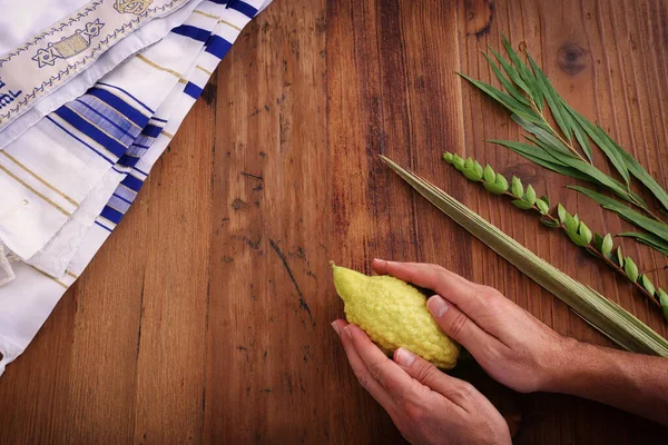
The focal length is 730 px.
- pixel (x=431, y=127) range from camera (centimeters): 70
- distance the green leaf @ (x=540, y=158) to the yellow citron fruit @ (x=393, y=316) (centimeters): 22
- nearest pick (the yellow citron fruit, the green leaf @ (x=540, y=158)): yellow citron fruit
- true distance pixel (x=31, y=104) to pixel (x=431, y=127) (centimeters): 36
- camera-to-pixel (x=31, y=104) distance (centimeters): 63
- measured distance pixel (x=109, y=30) to pixel (x=203, y=152) (centimeters): 14
- viewer distance to pixel (x=109, y=30) (centimeters): 65
